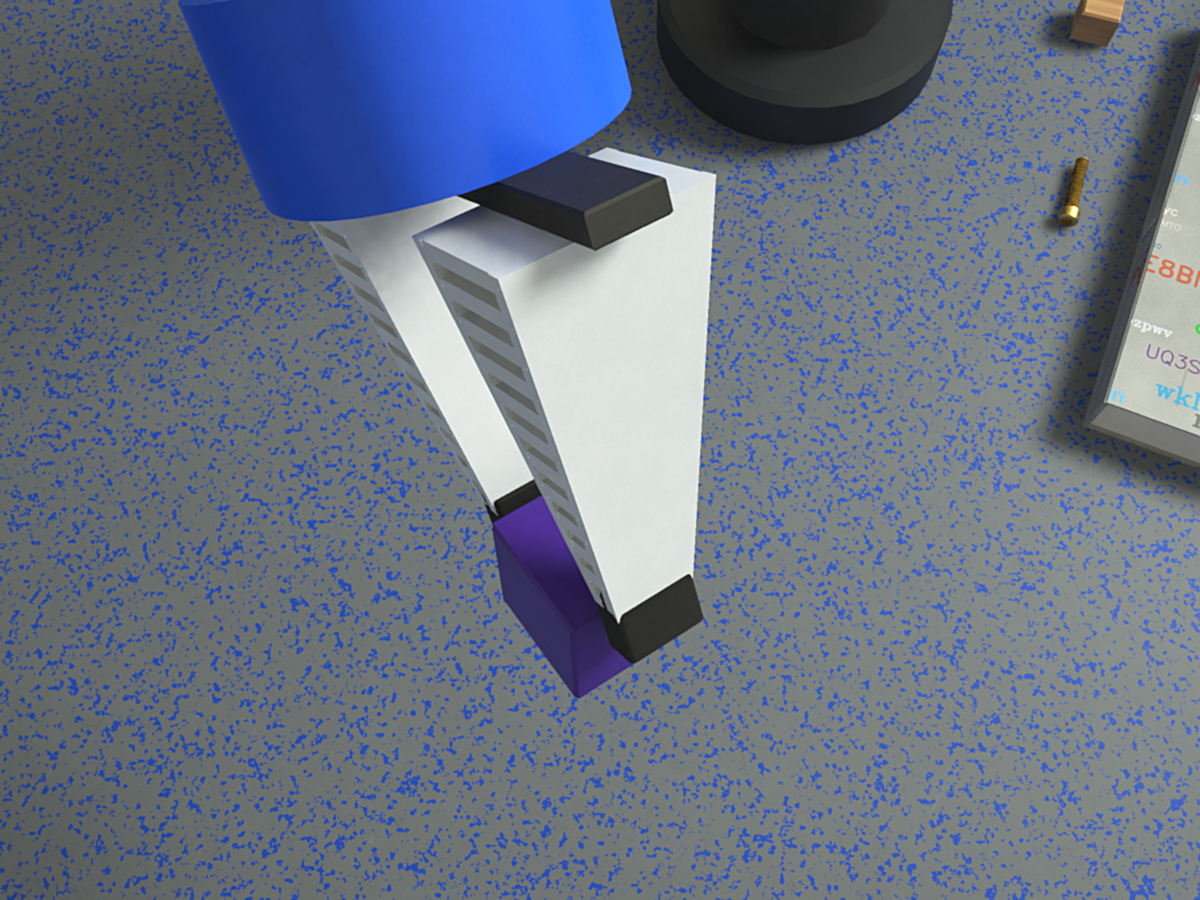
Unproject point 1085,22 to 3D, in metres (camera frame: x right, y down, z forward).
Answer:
(0.236, -0.208, 0.564)

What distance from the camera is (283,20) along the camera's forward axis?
0.558ft

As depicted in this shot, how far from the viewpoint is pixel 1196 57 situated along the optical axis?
0.567 m

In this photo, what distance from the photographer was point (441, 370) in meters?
0.254

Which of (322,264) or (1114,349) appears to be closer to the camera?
(1114,349)

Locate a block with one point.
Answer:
(1096, 21)

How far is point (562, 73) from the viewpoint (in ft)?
0.603

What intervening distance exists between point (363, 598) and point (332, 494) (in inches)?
1.90

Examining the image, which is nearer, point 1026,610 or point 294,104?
point 294,104

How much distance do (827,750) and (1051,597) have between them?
11.3cm

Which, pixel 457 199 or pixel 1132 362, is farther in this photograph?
pixel 1132 362

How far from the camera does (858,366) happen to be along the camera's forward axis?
51.1 centimetres

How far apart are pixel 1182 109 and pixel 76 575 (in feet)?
1.782

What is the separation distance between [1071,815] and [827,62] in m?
0.337

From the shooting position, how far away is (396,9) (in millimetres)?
168

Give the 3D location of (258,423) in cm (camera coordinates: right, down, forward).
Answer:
(-14.9, -1.2, 50.6)

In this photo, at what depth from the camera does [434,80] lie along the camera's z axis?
174mm

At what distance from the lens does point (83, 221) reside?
546 mm
